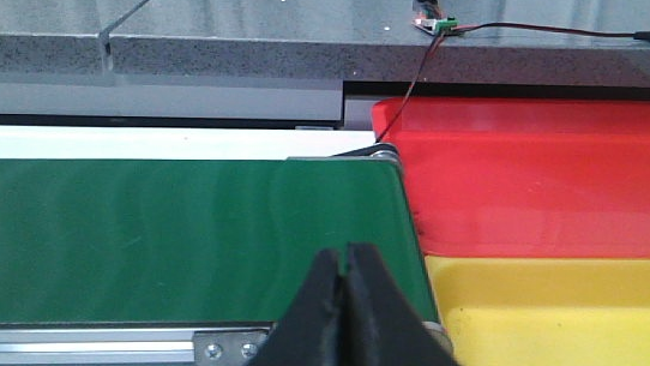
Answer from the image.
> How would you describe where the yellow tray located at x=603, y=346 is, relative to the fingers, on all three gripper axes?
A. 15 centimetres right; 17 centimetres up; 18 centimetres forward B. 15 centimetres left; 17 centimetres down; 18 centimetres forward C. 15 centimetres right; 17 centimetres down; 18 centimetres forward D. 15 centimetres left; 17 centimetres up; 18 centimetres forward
C.
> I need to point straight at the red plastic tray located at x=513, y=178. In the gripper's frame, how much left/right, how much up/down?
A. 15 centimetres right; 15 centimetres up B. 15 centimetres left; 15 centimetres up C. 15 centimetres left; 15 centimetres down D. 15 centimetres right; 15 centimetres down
D.
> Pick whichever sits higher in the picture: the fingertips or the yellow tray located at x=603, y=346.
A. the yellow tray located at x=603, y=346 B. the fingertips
B.
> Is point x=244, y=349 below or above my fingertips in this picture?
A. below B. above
A.
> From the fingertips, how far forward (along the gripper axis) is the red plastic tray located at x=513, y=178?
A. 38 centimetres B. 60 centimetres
A.
